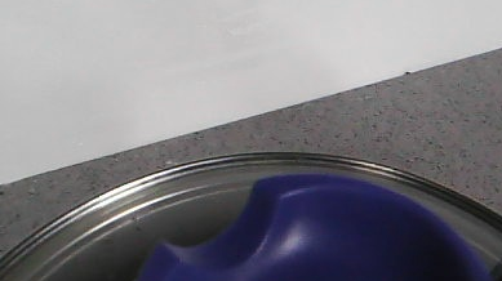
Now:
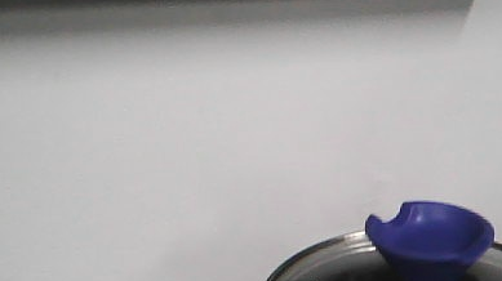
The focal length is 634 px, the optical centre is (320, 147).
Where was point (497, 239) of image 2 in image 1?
[418, 60]
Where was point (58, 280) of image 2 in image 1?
out of view
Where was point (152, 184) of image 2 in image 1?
out of view
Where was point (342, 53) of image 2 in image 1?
out of view
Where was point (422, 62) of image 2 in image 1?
out of view
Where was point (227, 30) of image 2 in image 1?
out of view
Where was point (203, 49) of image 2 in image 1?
out of view
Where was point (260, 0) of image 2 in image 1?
out of view
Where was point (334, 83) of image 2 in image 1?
out of view
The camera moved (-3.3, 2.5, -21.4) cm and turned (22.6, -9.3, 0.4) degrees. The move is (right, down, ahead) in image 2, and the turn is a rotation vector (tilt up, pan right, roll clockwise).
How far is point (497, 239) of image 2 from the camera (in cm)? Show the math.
Same point in image 1: (418, 60)
Lens distortion: small
With the camera's turn undone = (418, 60) rotated by (-22.6, 9.3, -0.4) degrees = (533, 315)
Parallax in y = 315 - 239 = 76 px
Pixels from centre = 315 - 147 = 168 px
Depth = (focal length * move down - pixels from centre * move ahead) / parallax = (634 * 2.5 - 168 * (-21.4)) / 76 = (1585 - (-3595.2)) / 76 = 5180.2 / 76 = 68.2 cm
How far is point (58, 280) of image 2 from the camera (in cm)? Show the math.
Same point in image 1: out of view, so can't triangulate
Estimated depth ≈ 50.9 cm
